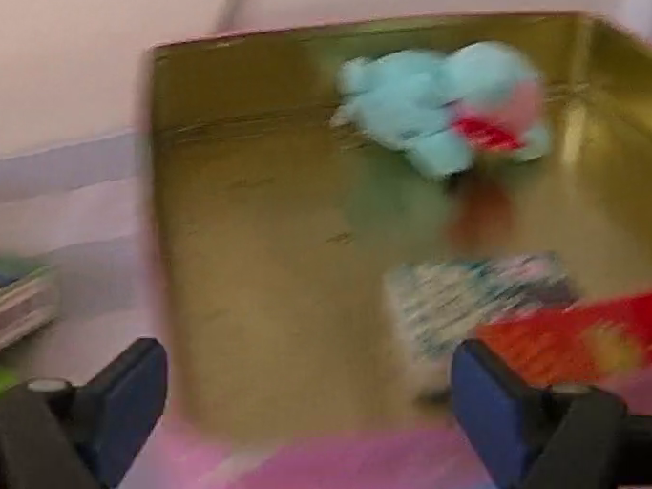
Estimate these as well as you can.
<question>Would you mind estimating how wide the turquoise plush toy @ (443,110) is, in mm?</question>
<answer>65 mm</answer>
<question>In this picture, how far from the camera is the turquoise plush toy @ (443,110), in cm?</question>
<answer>34.6 cm</answer>
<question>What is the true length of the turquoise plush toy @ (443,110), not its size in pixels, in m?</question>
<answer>0.097 m</answer>
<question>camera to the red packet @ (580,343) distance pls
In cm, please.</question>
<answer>20.7 cm</answer>
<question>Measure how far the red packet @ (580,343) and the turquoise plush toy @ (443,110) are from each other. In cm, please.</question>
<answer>16.4 cm</answer>
